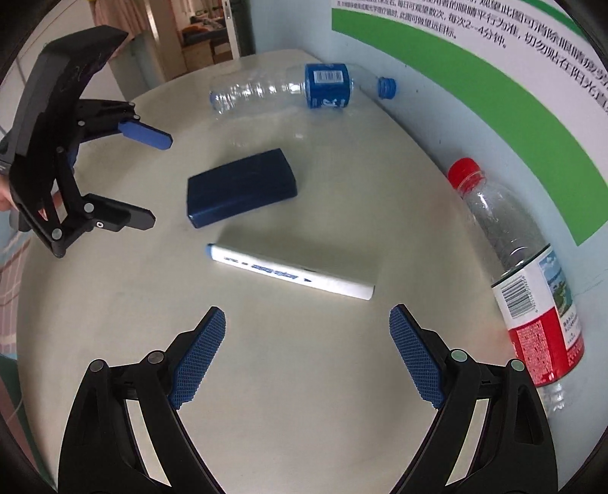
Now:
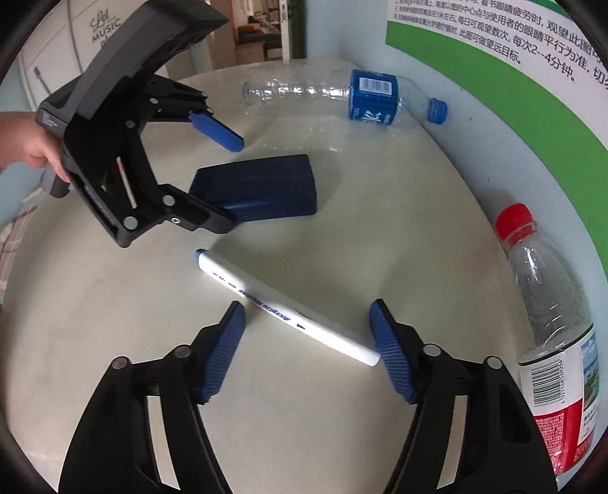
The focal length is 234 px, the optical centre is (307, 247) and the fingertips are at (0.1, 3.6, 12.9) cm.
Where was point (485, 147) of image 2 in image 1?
[432, 112]
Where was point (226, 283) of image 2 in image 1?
[239, 264]
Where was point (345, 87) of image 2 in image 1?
[302, 82]
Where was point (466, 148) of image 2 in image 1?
[416, 116]
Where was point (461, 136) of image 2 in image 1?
[411, 106]
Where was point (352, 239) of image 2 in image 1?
[332, 209]
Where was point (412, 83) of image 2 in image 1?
[360, 66]
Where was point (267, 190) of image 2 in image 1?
[253, 183]
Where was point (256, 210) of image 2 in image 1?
[248, 200]
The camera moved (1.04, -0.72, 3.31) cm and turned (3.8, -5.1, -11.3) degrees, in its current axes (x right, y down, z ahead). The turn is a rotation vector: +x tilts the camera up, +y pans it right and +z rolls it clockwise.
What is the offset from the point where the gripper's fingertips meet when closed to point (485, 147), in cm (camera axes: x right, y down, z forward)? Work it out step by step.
Same point in image 1: (432, 112)
Lens distortion: too large to triangulate
Estimated depth ≈ 15.6 cm
Right of the camera ≈ 16.7 cm
Down from the camera ≈ -9.4 cm
Offset = (right, down, depth) − fingertips = (16.7, -9.4, 15.6) − (0.1, 3.6, 12.9) = (16.6, -13.0, 2.7) cm
Between the fingers? no
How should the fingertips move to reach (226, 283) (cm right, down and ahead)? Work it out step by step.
Same point in image 1: (239, 264)
Lens distortion: small
Corrected for the turn = (239, 264) rotated by (-3.8, 5.1, 11.3) degrees = (257, 268)
Parallax in x = 257 − 226 = 31 px
Pixels from centre = 257 − 307 = -50 px
Depth = (focal length × move right − pixels from centre × move ahead) / parallax = (234 × 1.04 − (-50) × 3.31) / 31 = (243.36 − (-165.5)) / 31 = 408.86 / 31 = 13.2 cm
Right of the camera ≈ -4.8 cm
Down from the camera ≈ 2.2 cm
Offset = (right, down, depth) − fingertips = (-4.8, 2.2, 13.2) − (0.1, 3.6, 12.9) = (-4.9, -1.4, 0.3) cm
Between the fingers? maybe
